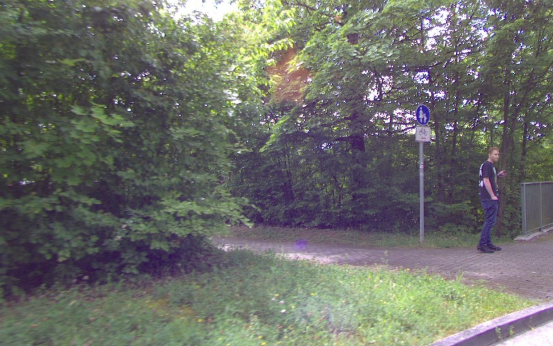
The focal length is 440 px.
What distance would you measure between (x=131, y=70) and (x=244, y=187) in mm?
8927

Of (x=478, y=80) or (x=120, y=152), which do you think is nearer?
(x=120, y=152)

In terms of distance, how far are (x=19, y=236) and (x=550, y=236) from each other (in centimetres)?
952

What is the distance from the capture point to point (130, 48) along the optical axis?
4.69 m

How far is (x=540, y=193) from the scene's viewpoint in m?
9.99

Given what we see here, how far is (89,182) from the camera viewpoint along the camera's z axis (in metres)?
4.58

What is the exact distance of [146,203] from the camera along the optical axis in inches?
200

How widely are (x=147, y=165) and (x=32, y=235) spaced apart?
1.35 m

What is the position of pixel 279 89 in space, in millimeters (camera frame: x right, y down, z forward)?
(69, -1973, 10819)

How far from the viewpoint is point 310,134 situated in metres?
13.7

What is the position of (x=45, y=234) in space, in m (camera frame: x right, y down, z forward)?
(-2.17, 0.56, 4.18)

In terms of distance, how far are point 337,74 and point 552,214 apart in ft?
21.4

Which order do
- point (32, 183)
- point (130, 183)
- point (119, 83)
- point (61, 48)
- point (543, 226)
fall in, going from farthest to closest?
1. point (543, 226)
2. point (119, 83)
3. point (130, 183)
4. point (32, 183)
5. point (61, 48)

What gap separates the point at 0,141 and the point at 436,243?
7506mm

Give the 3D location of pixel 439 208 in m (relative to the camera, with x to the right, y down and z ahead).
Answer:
(3.88, 0.82, 10.51)

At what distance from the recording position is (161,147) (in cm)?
557

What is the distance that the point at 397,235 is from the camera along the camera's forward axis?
984cm

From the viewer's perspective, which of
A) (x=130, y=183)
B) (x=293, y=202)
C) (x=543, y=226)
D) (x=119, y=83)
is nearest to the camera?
(x=130, y=183)

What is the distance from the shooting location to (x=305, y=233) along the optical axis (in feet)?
36.4

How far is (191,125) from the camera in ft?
18.0

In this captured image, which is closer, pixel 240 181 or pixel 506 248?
pixel 506 248

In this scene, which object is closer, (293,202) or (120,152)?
(120,152)

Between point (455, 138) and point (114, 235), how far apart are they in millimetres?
9088
